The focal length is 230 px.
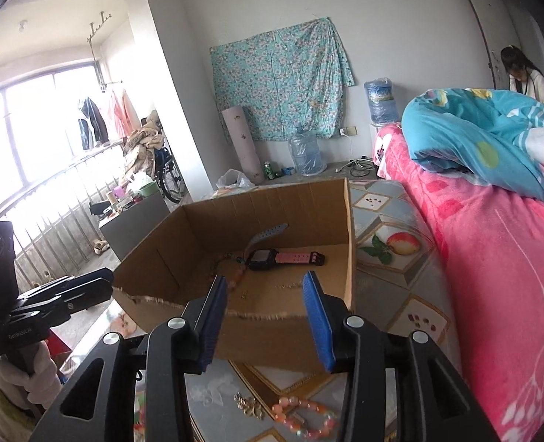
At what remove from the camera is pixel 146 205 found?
1.458 m

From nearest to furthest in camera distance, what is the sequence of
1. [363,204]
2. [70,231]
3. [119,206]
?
[363,204]
[119,206]
[70,231]

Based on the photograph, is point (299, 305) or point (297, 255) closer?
point (299, 305)

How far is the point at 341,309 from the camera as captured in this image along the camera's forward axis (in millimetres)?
87

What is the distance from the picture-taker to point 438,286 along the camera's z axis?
222mm

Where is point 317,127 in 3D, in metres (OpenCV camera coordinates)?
(0.429, -0.874, 1.982)

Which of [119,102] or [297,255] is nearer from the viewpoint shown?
[297,255]

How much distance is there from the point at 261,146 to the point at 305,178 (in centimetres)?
58.9

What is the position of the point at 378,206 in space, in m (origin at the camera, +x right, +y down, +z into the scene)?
(0.208, -0.029, 0.408)

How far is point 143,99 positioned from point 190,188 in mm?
1331

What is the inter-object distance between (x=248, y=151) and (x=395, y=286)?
2.018 meters

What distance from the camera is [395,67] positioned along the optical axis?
57.11 inches

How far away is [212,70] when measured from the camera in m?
1.878

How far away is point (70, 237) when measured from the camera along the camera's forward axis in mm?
1727

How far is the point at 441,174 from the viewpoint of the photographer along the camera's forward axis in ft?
1.251

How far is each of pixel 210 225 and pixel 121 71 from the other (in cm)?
305.2

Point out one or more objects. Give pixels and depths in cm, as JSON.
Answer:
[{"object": "box", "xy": [290, 285], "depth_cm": 30.8}]

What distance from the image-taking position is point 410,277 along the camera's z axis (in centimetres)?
24.6
